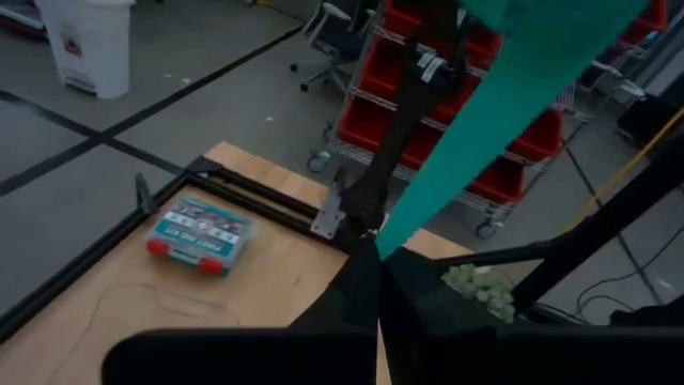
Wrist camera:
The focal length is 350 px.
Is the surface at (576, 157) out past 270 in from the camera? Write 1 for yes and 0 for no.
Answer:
0
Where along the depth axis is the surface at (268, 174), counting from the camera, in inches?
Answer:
Depth: 32.8 in.
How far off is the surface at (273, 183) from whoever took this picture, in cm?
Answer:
It's about 81.2 cm away.
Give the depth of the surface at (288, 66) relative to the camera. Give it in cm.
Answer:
It's about 331.6 cm away.
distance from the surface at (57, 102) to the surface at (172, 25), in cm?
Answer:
Approximately 163.7 cm.
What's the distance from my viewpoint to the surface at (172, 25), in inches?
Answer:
Somewhere near 125.8 in.
